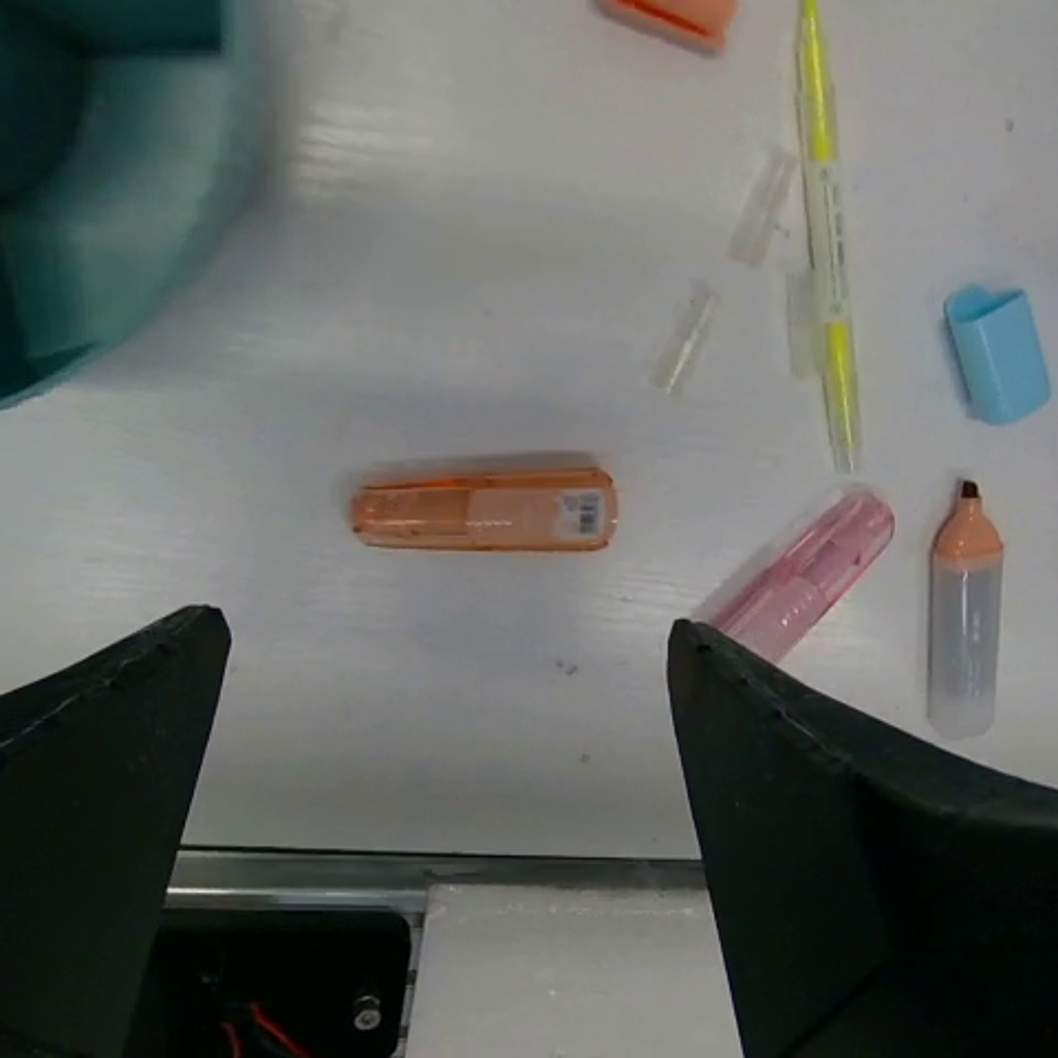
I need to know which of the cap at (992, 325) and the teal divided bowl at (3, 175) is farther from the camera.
cap
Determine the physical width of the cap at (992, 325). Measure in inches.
1.0
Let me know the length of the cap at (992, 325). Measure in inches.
1.8
